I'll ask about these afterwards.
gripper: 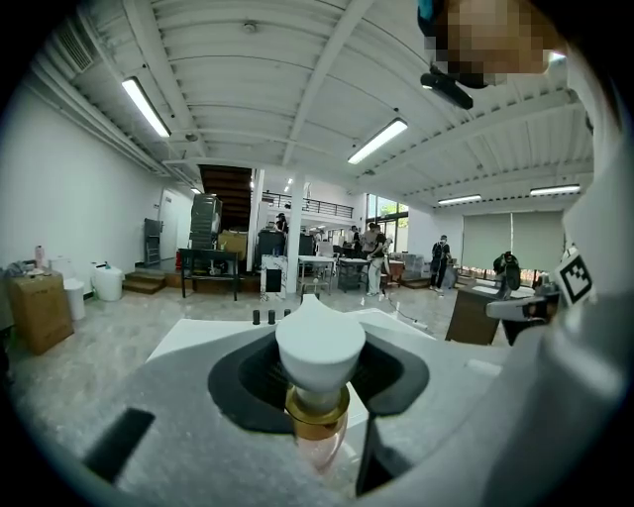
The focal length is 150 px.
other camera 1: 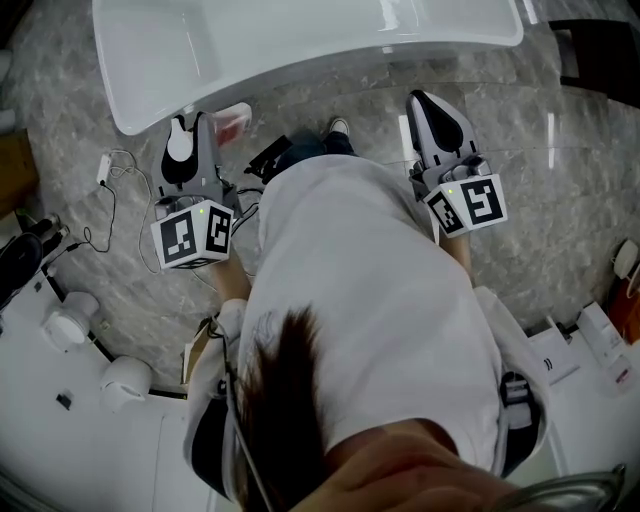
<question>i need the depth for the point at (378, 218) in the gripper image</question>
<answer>5.70 m</answer>
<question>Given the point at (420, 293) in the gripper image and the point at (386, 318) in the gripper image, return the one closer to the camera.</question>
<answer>the point at (386, 318) in the gripper image</answer>
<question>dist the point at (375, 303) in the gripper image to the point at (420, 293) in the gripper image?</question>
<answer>1.77 m</answer>
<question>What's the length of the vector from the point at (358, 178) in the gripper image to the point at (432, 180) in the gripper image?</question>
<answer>1.91 m</answer>
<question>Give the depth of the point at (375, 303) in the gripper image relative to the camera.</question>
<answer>2.80 m</answer>
